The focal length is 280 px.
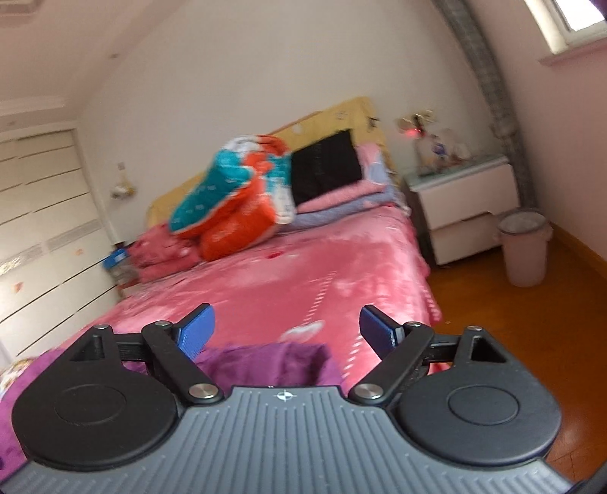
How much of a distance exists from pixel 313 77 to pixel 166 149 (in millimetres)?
1211

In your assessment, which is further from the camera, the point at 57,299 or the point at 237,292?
the point at 57,299

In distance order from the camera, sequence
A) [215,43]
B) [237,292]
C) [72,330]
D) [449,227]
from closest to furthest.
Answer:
[237,292], [449,227], [215,43], [72,330]

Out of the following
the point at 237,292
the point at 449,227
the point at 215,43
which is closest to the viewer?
the point at 237,292

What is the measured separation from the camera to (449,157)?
130.7 cm

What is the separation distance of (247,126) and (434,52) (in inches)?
48.71

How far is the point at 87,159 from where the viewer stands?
87.12 inches

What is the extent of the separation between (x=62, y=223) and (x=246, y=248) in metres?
2.03

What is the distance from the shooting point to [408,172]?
146.1 centimetres

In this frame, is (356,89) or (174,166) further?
(174,166)

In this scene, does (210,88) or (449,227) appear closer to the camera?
(449,227)

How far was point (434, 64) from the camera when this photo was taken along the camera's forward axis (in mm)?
1170

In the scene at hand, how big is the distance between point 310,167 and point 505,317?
1048mm

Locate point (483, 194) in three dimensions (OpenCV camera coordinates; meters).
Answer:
(0.836, -0.238, 1.025)

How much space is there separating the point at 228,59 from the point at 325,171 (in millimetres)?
1099

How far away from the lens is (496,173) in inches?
38.33

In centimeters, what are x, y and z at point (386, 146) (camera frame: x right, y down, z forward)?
(47.5, -53.3, 134.9)

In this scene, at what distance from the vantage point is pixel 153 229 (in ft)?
5.37

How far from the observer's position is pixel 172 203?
197.0 cm

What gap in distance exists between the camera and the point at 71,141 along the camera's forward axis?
2088 millimetres

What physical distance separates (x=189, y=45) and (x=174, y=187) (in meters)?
1.11

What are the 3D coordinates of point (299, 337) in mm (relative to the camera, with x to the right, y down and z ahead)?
(8, 154, 468)

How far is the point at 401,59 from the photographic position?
122.1 centimetres
